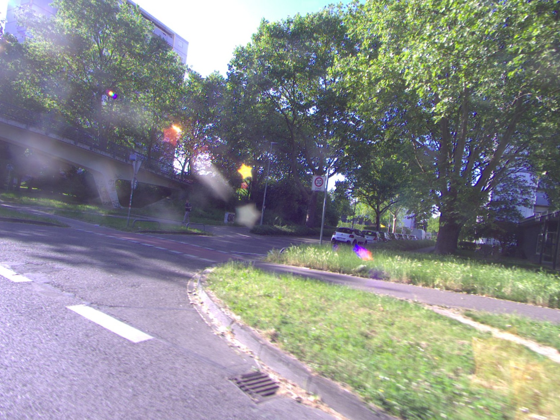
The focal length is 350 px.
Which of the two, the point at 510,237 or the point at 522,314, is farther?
the point at 510,237

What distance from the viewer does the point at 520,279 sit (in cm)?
936

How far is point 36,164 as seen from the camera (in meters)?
43.6

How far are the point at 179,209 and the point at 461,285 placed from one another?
27.3 meters

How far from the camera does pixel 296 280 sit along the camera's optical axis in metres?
7.69

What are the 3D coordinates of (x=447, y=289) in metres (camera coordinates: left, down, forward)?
(-4.26, 1.96, 8.63)

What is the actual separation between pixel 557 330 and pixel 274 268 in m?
6.46

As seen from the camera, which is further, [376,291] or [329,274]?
[329,274]

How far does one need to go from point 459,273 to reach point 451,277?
234 mm

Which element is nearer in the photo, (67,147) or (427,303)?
(427,303)

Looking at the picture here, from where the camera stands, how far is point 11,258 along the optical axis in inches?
271

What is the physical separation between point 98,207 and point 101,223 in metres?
12.1

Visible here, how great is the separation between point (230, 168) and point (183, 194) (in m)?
6.11

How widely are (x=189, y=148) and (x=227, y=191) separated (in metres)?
7.75

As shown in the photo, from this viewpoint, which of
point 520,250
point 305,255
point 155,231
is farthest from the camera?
point 520,250

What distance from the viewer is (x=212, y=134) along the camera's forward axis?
42859 millimetres

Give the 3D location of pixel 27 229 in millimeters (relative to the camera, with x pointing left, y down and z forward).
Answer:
(8586, 625, 11946)

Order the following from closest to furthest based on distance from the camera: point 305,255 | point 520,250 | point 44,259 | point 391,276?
point 44,259 < point 391,276 < point 305,255 < point 520,250

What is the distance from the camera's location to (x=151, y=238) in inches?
559

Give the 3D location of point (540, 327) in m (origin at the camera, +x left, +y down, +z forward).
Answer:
(-4.17, 1.81, 5.39)

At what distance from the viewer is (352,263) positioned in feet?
33.9

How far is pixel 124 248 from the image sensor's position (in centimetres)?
1012

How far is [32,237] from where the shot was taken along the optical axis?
997 centimetres
